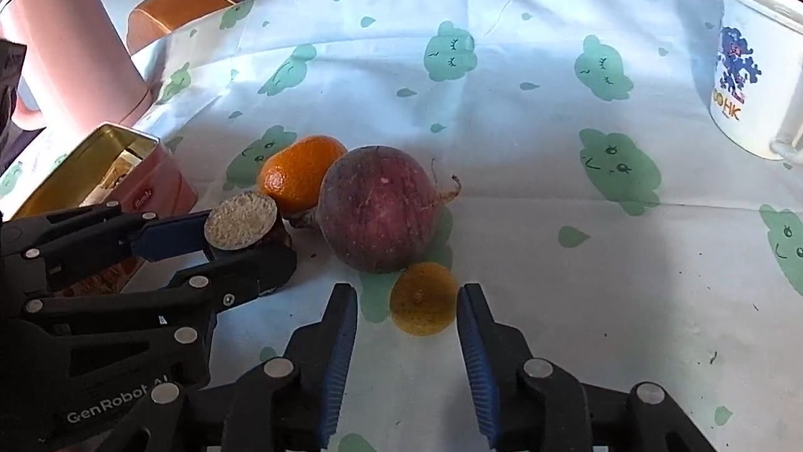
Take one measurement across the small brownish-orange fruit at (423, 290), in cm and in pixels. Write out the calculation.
Physical span ≈ 2.7 cm
Edges: (418, 337), (427, 262)
Apparent span = √((427 − 418)² + (337 − 262)²) = 76 px
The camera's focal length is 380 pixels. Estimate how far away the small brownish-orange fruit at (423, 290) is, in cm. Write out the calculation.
Distance = focal length × physical span / apparent span = 380 × 2.7 / 76 = 13.5 cm
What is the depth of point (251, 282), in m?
0.131
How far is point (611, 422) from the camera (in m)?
0.061
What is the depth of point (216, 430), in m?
0.061
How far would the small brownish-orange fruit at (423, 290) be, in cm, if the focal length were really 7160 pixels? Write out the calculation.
Distance = focal length × physical span / apparent span = 7160 × 2.7 / 76 = 254.4 cm
